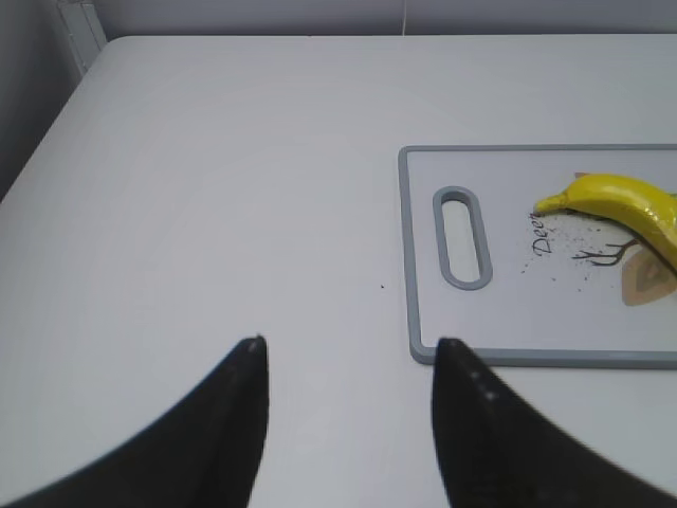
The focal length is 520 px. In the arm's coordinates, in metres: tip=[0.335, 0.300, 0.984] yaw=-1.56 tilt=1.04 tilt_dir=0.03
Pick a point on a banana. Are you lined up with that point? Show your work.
Banana: pixel (630, 201)
Where the gripper would land if lowered vertically: below the picture
Gap right in the picture ≈ 0.221 m
Gap up in the picture ≈ 0.237 m
Picture right, in the arm's axes = (cos(yaw), sin(yaw)) = (cos(-1.56), sin(-1.56)) = (0.011, -1.000)
Picture up, in the arm's axes = (-sin(yaw), cos(yaw)) = (1.000, 0.011)
Move = gap right × picture right + gap up × picture up = 0.221 × (0.011, -1.000) + 0.237 × (1.000, 0.011) = (0.239, -0.218) m
Target = tip + move = (0.335, 0.300) + (0.239, -0.218) = (0.574, 0.082) m
Length of the move = √(0.239² + (-0.218)²) = 0.323 m
Lined up (within 0.02 m)? 0.323 ≥ 0.02, so no
